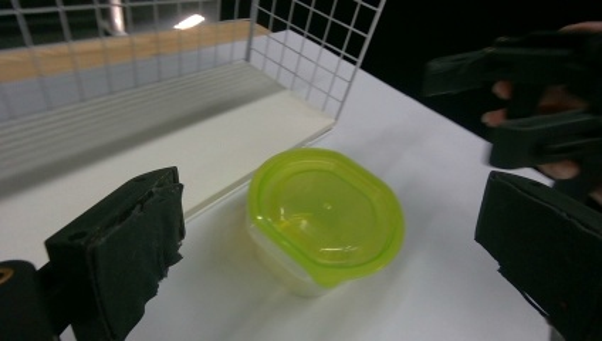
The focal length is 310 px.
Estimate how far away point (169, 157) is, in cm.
25.8
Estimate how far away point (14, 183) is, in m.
0.204
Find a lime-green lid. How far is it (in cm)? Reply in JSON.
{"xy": [324, 209], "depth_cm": 20.9}
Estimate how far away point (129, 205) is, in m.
0.068
